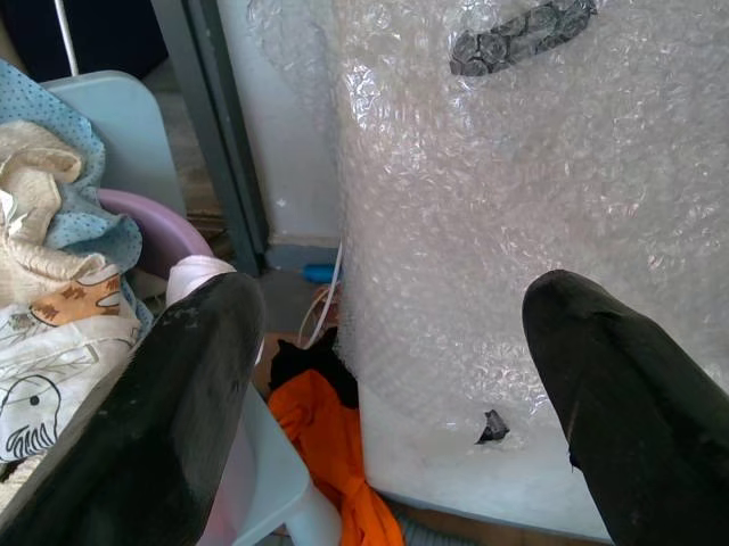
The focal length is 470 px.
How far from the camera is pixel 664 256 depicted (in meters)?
0.223

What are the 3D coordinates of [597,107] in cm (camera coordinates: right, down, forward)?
(9.6, -6.9, 19.2)

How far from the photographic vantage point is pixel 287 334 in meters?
0.919

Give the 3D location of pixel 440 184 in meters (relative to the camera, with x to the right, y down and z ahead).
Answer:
(0.035, -0.043, 0.230)

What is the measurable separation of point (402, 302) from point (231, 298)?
8.07 inches

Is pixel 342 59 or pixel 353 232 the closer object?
pixel 342 59

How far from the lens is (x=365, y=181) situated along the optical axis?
0.251m

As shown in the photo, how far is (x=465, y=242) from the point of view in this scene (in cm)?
24.6

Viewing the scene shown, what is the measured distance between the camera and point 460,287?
0.865 feet

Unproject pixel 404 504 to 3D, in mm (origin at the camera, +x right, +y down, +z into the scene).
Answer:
(55, 383, 740)

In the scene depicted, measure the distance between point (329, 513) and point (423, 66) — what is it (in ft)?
2.020

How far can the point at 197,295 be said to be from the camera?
8.3 cm

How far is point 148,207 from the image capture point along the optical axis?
0.364 metres

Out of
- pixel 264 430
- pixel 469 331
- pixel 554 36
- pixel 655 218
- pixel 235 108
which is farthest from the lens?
pixel 235 108

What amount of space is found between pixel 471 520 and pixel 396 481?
0.178m

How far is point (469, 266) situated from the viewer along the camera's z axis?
0.834 ft

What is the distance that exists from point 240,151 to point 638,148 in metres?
0.771

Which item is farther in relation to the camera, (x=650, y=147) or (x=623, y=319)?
(x=650, y=147)

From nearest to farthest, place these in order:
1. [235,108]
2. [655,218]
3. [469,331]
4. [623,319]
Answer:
1. [623,319]
2. [655,218]
3. [469,331]
4. [235,108]

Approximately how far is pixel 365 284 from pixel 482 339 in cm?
8.3

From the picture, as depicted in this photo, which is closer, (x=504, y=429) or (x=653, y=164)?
(x=653, y=164)

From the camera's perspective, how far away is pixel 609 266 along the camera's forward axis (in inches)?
9.13

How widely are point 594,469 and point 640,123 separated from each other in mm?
171
